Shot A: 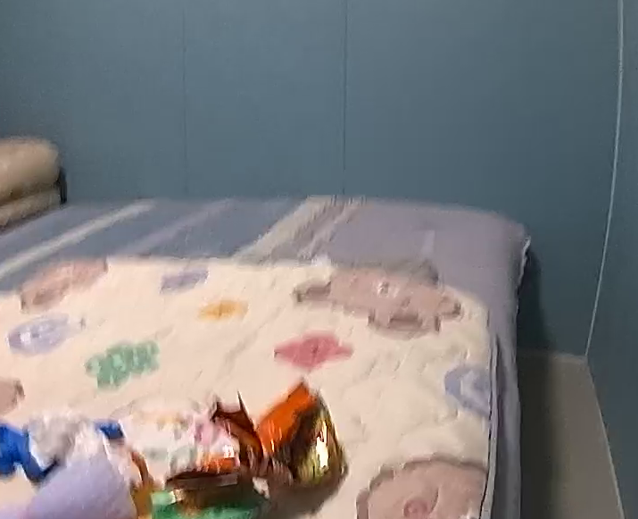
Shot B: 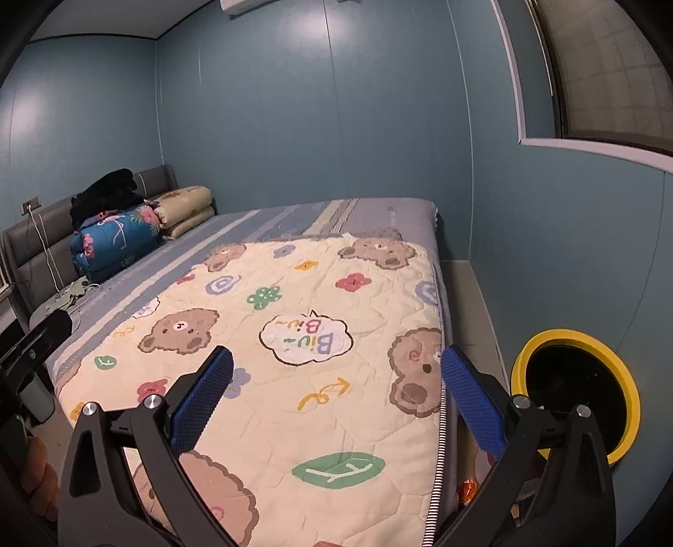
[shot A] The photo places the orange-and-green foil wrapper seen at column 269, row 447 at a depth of 0.4 m.
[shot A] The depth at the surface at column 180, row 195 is 2.1 m.
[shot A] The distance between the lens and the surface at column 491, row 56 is 1.6 m.
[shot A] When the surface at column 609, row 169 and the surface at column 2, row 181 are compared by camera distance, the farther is the surface at column 2, row 181.
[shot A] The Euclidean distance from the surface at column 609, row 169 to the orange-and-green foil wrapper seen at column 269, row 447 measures 1.6 m.
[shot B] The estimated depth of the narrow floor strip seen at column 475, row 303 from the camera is 1.3 m.
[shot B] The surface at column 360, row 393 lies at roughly 0.3 m from the camera.
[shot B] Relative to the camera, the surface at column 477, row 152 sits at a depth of 1.3 m.
